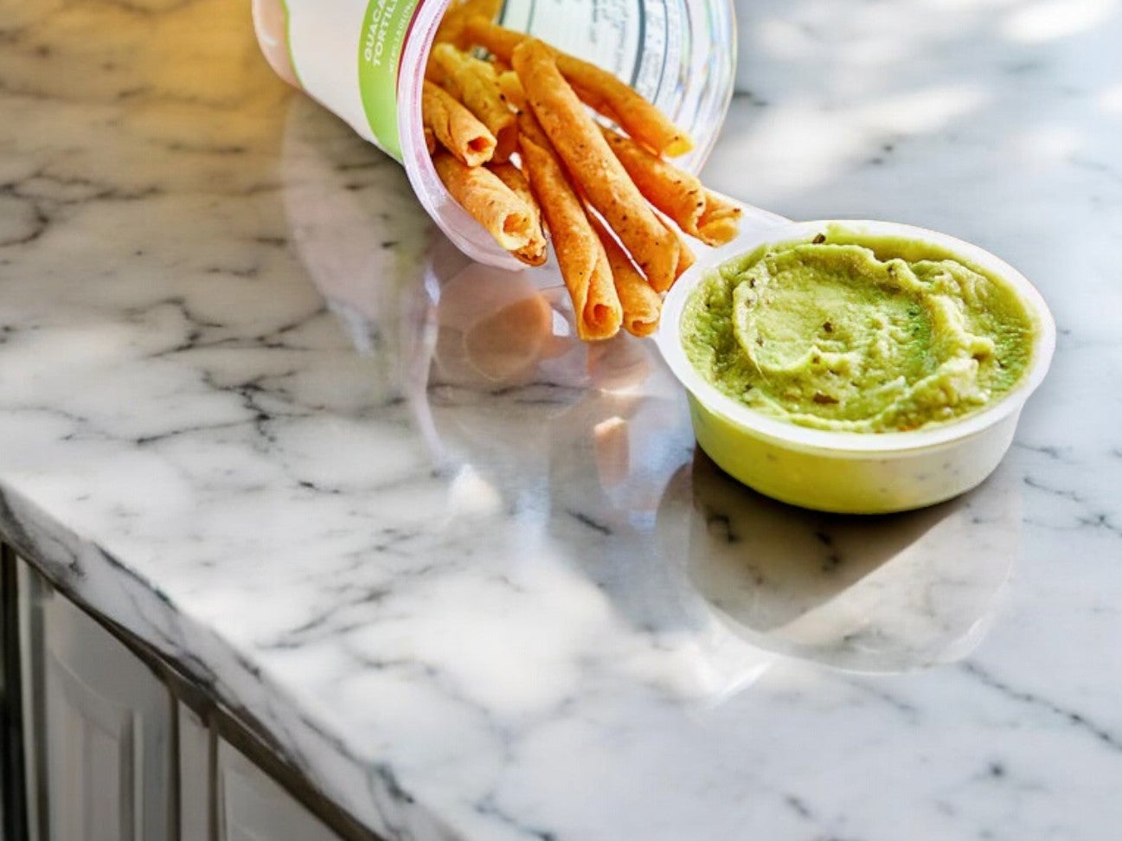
The guacamole cup at pixel 845,452 width in millimeters? Answer in JSON.

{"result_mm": 71}

What's the distance from my viewpoint to the rolled tortilla chip at pixel 594,163 in millimeters? Answer in JSON.

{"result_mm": 697}

Give me the width of the rolled tortilla chip at pixel 594,163, please. Report lengths in millimeters. Answer in JSON.

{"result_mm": 11}

How long is the rolled tortilla chip at pixel 594,163 please in millimeters? Answer in JSON.

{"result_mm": 67}

